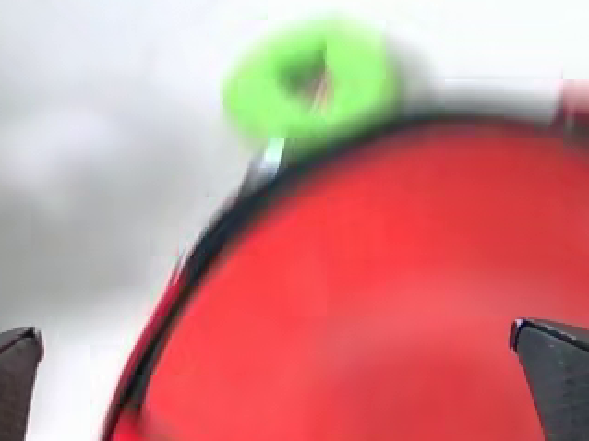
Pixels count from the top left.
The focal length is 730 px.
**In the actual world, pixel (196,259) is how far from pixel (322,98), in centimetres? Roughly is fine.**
8 centimetres

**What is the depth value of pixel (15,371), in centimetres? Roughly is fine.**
9 centimetres

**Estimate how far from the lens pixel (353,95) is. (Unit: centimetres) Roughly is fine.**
28 centimetres

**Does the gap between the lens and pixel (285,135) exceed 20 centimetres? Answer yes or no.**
yes

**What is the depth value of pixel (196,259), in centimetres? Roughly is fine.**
25 centimetres

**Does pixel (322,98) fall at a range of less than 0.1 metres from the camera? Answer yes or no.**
no

